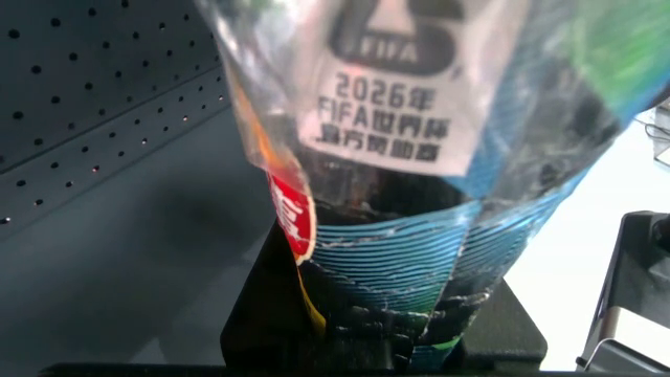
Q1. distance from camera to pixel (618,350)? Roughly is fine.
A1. Depth: 30 centimeters.

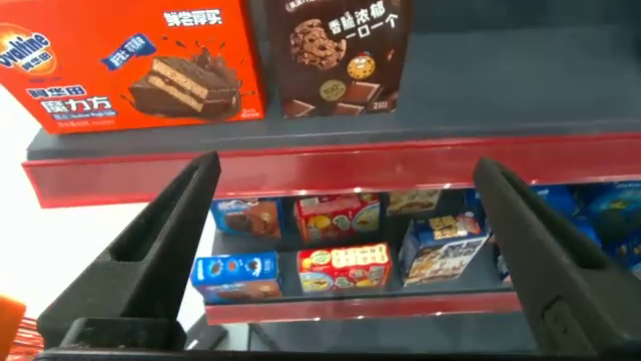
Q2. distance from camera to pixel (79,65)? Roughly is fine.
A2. Depth: 18 centimeters.

